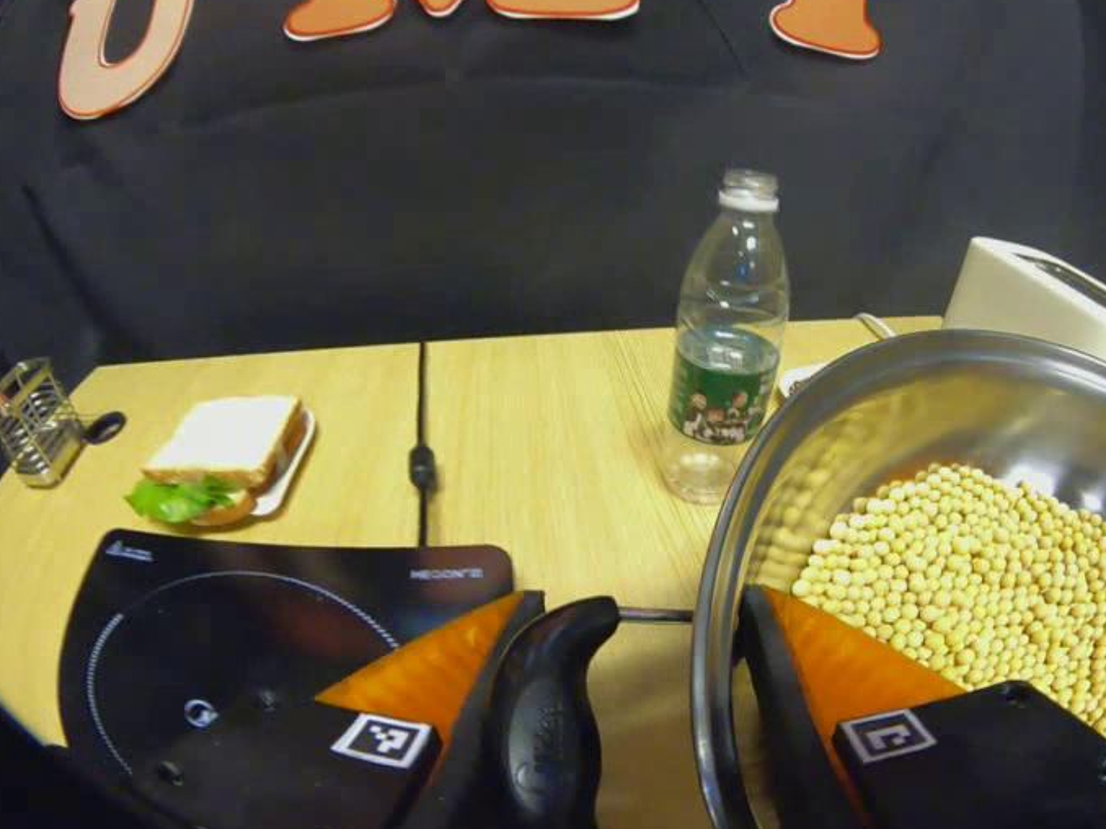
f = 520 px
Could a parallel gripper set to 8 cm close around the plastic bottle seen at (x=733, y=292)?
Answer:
Yes.
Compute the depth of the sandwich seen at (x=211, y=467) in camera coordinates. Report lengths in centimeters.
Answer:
About 25.5 cm.
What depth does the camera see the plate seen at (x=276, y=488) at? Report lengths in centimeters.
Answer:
About 28.9 cm.
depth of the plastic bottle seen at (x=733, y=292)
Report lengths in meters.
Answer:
About 0.269 m.
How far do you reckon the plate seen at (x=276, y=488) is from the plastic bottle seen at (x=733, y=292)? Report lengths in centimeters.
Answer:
About 33.3 cm.
